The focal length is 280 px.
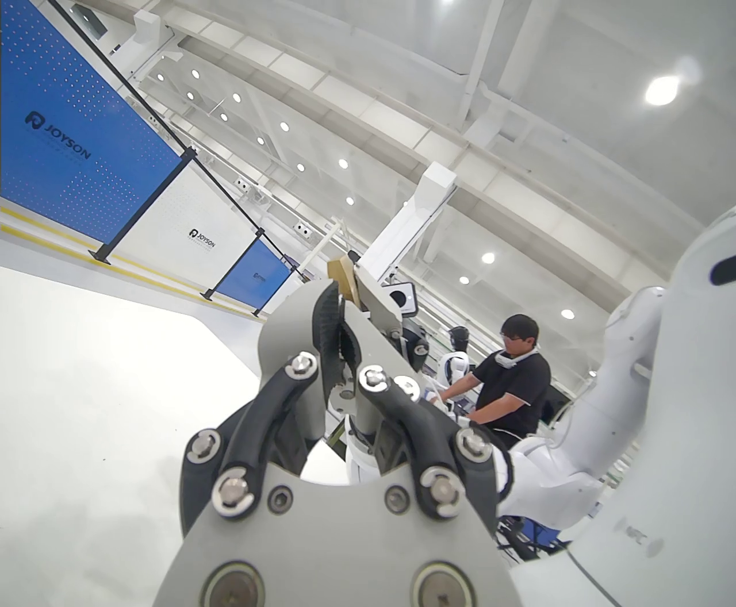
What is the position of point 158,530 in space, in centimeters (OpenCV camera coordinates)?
(-16.3, 19.3, 22.0)

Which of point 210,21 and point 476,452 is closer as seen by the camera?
point 476,452

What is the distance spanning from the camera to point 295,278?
5.16 m

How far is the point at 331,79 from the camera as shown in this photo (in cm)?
524.3

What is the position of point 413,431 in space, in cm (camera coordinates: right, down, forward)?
(1.8, 3.4, 7.3)

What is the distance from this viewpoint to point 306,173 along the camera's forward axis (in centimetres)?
696.2

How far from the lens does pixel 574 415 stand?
1.256 ft

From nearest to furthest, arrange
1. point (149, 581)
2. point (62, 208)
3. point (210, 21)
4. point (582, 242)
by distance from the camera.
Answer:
point (149, 581), point (62, 208), point (582, 242), point (210, 21)

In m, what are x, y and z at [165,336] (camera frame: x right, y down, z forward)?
(-0.360, 0.059, 0.533)

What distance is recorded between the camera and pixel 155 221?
2372 millimetres

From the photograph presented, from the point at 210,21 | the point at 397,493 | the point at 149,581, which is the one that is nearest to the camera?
the point at 397,493

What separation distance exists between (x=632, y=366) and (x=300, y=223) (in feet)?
23.36

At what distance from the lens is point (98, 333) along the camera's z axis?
0.39m

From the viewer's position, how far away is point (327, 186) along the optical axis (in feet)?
22.67

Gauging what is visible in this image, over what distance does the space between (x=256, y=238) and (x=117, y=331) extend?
3482mm

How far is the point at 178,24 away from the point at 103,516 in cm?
979.9

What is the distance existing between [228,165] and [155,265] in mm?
5621

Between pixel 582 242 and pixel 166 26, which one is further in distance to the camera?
pixel 166 26

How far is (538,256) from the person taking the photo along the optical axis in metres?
4.99

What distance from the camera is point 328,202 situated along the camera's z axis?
7039 mm

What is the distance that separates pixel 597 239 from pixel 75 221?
6.38m

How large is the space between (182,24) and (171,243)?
727.2cm
